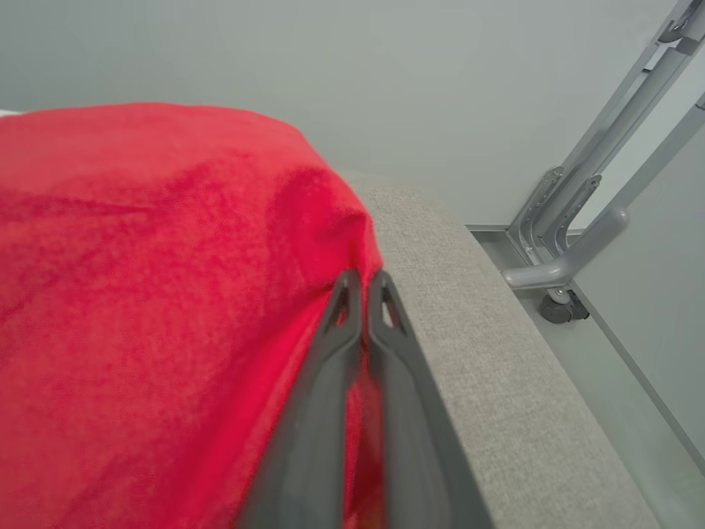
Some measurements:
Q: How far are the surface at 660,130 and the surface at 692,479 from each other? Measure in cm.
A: I'd say 55.6 centimeters.
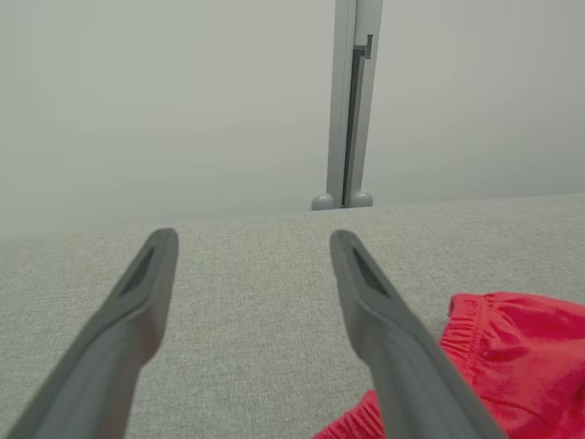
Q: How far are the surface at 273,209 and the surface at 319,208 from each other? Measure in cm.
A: I'd say 8.5 centimeters.
